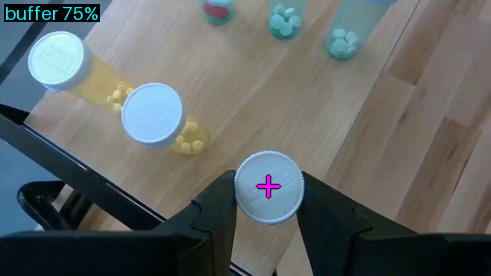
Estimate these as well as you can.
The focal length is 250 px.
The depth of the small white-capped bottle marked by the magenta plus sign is 9.1 cm.
